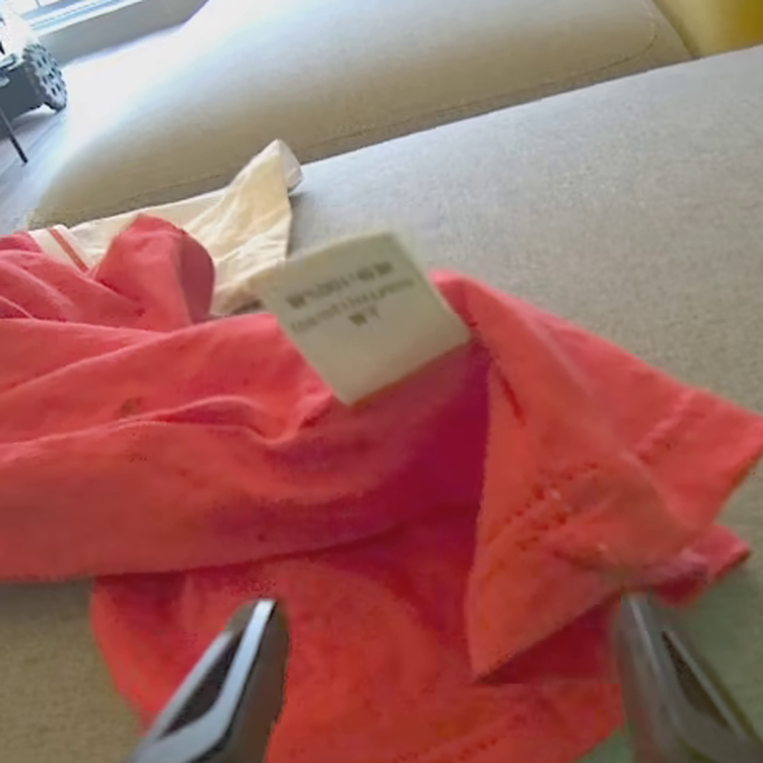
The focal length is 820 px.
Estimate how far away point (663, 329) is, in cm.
22.9
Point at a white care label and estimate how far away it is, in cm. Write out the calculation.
Location: (360, 312)
Endpoints: (313, 248), (405, 377)
Span in pixels = √((405 − 313)² + (377 − 248)²) = 158 px
Physical span ≈ 2.7 cm
Distance = focal length × physical span / span in pixels = 820 × 2.7 / 158 = 14.0 cm
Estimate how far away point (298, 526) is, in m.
0.177
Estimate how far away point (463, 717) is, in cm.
15.5
